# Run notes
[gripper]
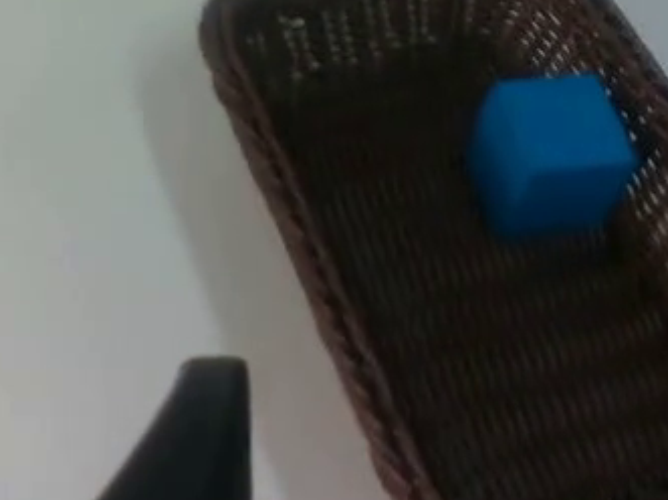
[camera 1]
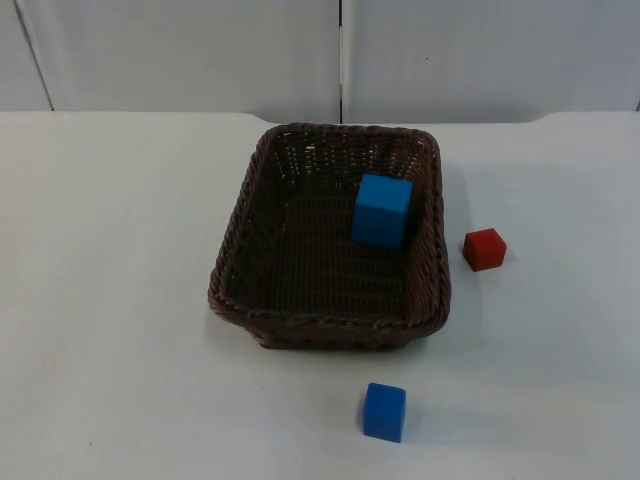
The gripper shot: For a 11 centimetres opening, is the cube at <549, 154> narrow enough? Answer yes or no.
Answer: Yes
